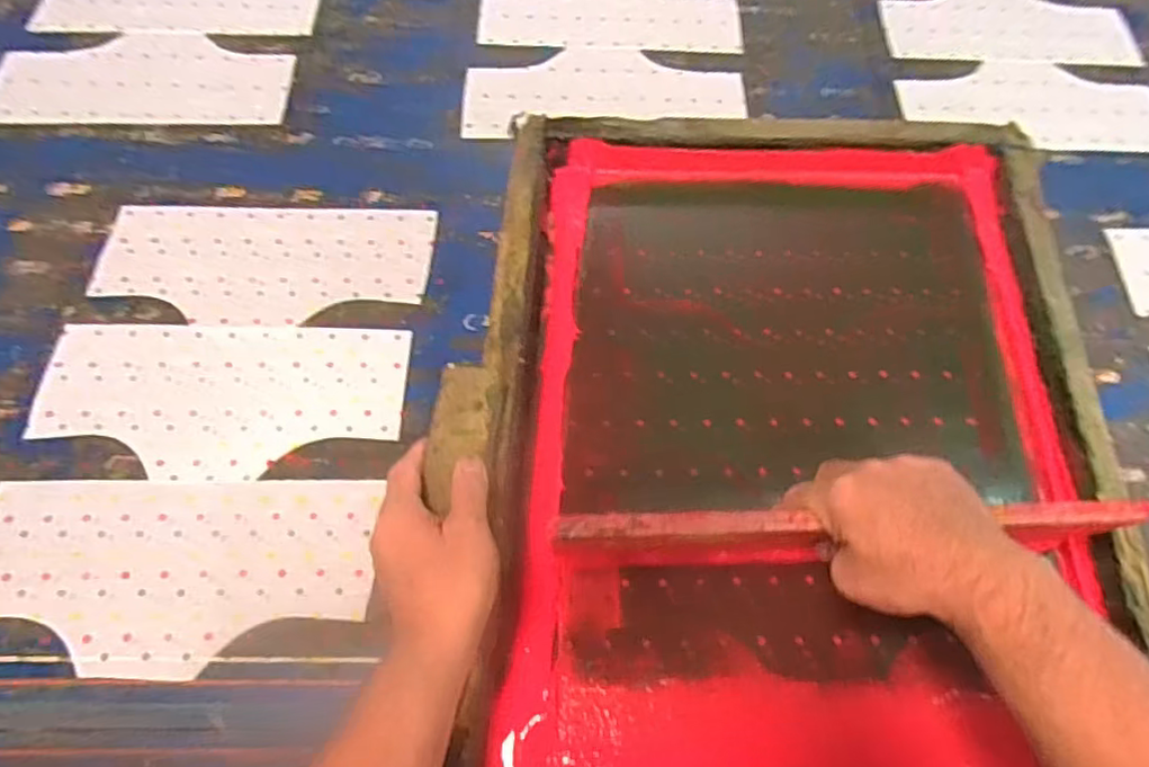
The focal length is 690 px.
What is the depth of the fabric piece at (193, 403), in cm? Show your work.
Edges: (32, 403), (403, 410)
True size ≈ 31.9 cm
Apparent size = √((403 - 32)² + (410 - 403)²) = 371 px
Distance from the camera = focal length × true size / apparent size = 690 × 31.9 / 371 = 59.3 cm
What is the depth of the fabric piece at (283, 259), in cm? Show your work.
Edges: (94, 267), (430, 272)
True size ≈ 32.1 cm
Apparent size = √((430 - 94)² + (272 - 267)²) = 336 px
Distance from the camera = focal length × true size / apparent size = 690 × 32.1 / 336 = 65.9 cm
